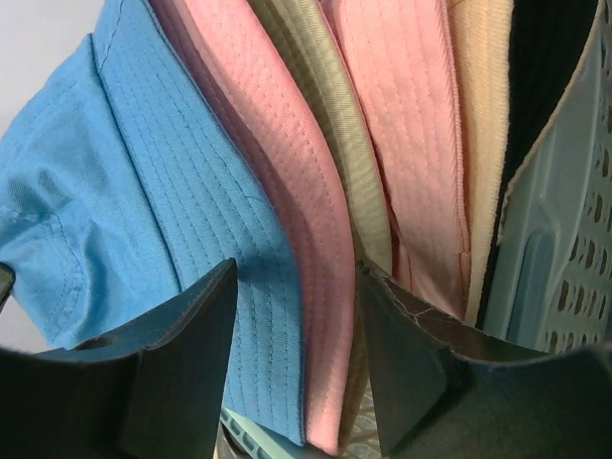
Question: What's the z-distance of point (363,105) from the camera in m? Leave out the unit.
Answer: 0.123

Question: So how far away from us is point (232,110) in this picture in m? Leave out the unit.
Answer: 0.132

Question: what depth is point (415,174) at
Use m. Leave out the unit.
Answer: 0.116

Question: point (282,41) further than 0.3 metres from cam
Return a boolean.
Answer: false

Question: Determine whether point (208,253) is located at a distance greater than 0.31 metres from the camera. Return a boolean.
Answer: false

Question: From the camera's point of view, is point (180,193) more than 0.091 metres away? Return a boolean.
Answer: true

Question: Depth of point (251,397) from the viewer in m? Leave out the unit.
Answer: 0.161

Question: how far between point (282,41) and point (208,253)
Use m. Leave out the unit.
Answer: 0.079

